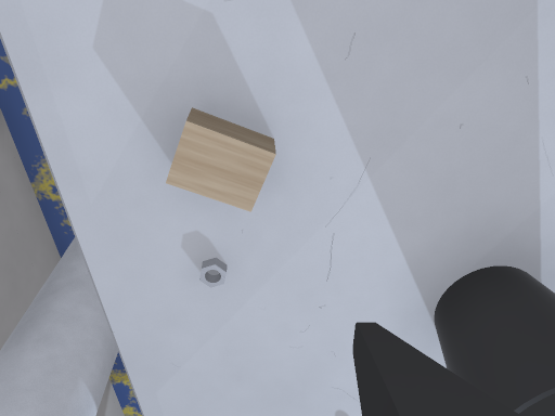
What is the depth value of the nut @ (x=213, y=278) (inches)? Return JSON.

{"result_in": 9.5}

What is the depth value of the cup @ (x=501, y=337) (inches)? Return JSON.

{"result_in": 8.0}

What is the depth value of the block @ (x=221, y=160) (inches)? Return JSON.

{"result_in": 7.7}

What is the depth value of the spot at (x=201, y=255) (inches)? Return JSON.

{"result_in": 9.4}

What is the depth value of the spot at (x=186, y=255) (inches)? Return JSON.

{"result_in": 9.4}

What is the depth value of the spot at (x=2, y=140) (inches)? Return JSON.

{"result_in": 31.3}

